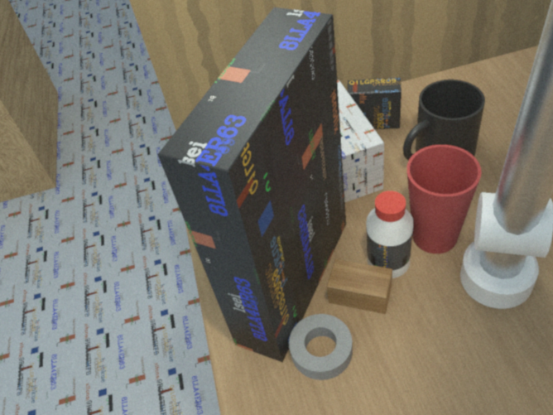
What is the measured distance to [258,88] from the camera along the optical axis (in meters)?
0.403

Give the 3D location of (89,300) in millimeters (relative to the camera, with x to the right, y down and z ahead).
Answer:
(-501, 249, 1505)

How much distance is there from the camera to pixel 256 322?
511 mm

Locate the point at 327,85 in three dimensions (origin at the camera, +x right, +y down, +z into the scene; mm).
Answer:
(44, -106, 484)

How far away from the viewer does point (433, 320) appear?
0.566 meters

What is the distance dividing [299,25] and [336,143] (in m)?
0.136

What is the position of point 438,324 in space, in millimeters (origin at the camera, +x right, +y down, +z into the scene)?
(164, 118, 562)

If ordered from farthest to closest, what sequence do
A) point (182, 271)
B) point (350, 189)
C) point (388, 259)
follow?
point (182, 271)
point (350, 189)
point (388, 259)

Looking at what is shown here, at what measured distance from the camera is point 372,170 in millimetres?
658

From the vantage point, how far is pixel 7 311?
4.980 feet

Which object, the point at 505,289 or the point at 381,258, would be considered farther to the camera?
the point at 381,258

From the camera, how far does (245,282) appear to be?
0.458m

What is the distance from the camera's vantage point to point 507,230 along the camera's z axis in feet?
1.604

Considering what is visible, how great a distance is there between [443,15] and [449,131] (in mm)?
512

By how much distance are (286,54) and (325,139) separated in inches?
4.35

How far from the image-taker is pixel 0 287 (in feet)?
5.163

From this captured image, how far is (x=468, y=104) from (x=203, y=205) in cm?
43.5

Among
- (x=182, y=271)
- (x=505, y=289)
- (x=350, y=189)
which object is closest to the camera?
(x=505, y=289)

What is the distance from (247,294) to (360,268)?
0.154 m

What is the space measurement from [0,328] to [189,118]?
1.336 meters

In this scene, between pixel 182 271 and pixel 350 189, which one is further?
pixel 182 271

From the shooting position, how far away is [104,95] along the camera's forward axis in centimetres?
211.0

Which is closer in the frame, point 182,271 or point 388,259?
point 388,259
